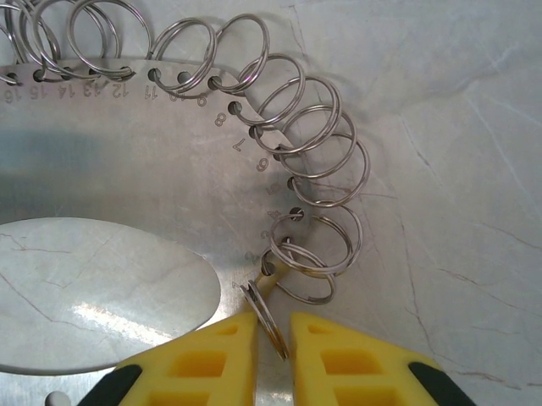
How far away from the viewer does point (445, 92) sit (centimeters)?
Close to 9.5 cm.
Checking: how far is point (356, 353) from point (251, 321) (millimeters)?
Approximately 27 mm.
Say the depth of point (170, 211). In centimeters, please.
The camera is 10.3 cm from point (170, 211).
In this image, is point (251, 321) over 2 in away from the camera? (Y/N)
Y
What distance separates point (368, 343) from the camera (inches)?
Roughly 2.8 in from the viewpoint.
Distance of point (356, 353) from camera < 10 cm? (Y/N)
Y
